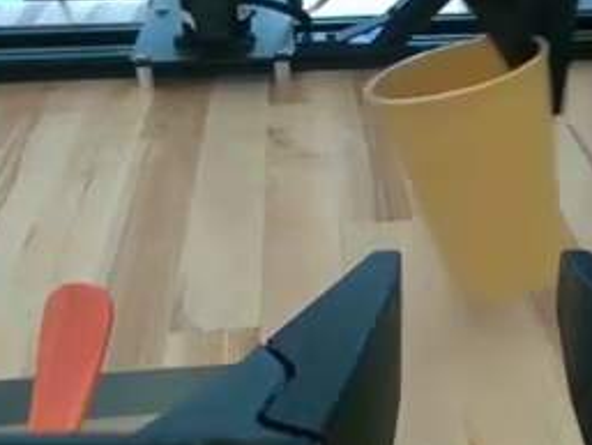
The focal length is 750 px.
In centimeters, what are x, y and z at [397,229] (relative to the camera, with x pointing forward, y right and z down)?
(43.2, 6.0, 0.4)

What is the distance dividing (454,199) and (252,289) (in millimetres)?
129

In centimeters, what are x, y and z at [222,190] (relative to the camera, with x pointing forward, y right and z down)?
(47.5, -4.4, -2.1)

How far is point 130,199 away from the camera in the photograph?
475mm

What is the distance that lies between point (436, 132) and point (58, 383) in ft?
0.533

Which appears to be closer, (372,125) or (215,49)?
(372,125)

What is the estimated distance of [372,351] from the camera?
78mm

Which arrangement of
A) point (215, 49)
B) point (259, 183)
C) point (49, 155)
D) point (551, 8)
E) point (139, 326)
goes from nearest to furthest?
point (551, 8) < point (139, 326) < point (259, 183) < point (49, 155) < point (215, 49)

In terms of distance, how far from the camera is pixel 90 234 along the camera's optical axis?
44.9 cm

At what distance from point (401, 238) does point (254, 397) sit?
0.363 m

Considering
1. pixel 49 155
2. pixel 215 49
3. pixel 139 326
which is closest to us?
pixel 139 326

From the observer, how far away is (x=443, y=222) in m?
0.328

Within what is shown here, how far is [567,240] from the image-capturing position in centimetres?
41.0

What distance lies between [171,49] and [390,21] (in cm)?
17.6

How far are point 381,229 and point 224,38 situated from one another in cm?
25.2

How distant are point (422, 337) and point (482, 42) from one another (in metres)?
0.143

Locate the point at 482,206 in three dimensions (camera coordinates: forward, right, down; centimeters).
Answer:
(31.8, 8.1, -0.7)

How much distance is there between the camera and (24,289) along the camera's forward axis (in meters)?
0.413

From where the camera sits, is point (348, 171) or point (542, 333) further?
point (348, 171)

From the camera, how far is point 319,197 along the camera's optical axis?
1.522 ft

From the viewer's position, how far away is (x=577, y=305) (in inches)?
3.69

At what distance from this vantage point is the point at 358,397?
0.071 m

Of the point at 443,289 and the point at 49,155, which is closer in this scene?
the point at 443,289
